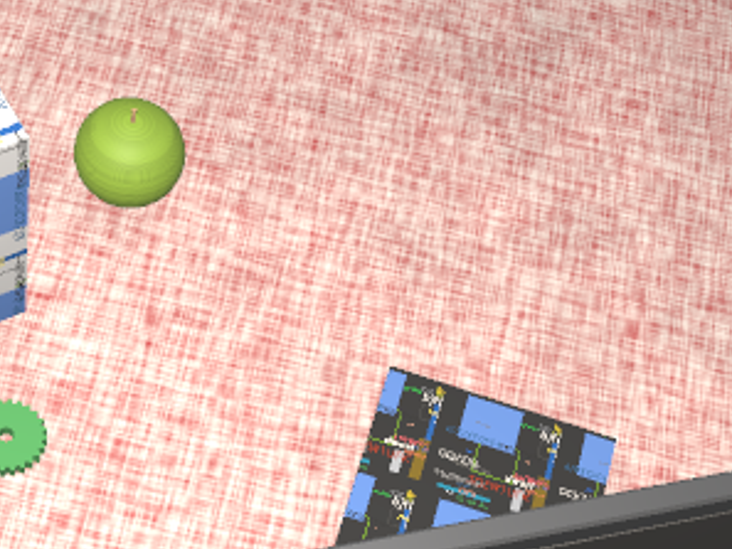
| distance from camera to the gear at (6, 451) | 0.932 metres |
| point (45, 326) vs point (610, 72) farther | point (610, 72) |
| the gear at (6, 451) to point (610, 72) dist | 0.465 metres |
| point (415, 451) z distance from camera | 0.966 metres |
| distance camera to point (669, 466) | 1.005 metres |
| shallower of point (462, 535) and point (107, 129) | point (462, 535) |
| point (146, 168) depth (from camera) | 0.997 metres |
